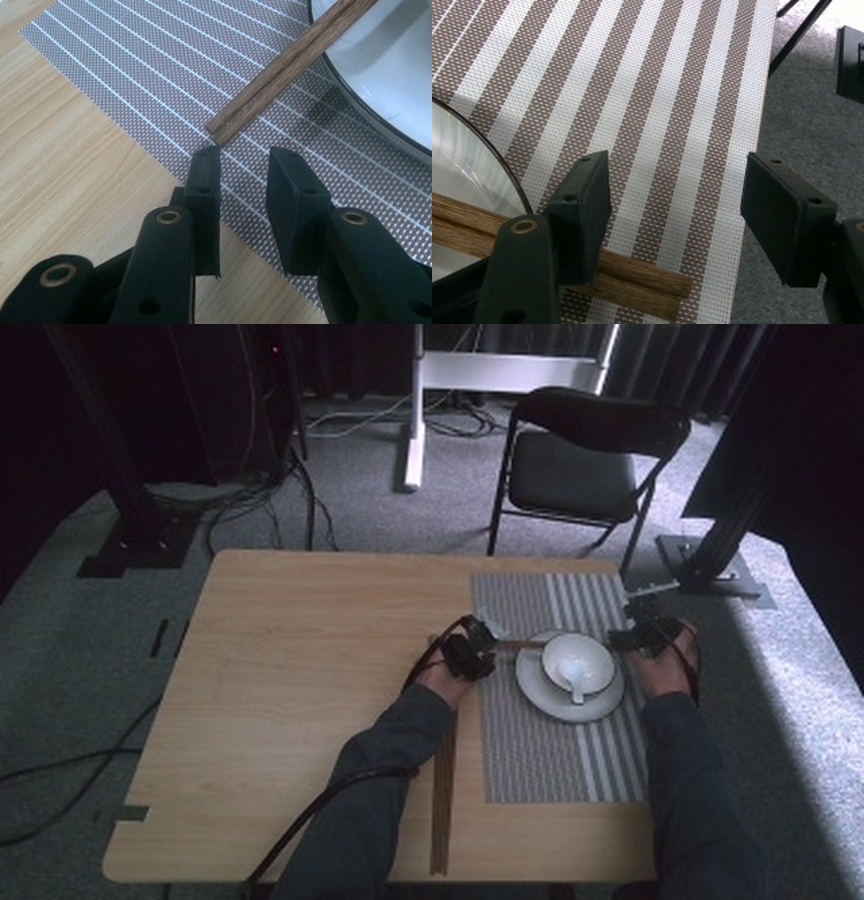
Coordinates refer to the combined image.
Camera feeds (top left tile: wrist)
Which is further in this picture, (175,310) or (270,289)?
(270,289)

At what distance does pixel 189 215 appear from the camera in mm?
74

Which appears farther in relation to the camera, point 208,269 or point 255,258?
point 255,258

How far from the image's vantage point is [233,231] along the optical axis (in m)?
0.127

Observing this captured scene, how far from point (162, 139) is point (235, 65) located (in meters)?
0.058

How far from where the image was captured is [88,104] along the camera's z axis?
0.171 m

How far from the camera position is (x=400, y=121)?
0.396 ft

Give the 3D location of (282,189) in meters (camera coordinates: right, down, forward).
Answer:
(0.020, 0.008, 0.087)

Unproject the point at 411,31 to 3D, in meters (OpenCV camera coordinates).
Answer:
(0.095, -0.064, 0.141)

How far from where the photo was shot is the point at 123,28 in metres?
0.192

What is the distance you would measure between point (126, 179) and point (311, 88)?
10.4cm

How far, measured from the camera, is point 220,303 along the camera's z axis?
0.381 feet

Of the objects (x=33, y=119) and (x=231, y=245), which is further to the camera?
(x=33, y=119)

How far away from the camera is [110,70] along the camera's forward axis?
0.179m

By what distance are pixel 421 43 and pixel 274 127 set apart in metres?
0.080

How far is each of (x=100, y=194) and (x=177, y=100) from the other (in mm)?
64

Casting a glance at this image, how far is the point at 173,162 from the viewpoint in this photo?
0.475ft
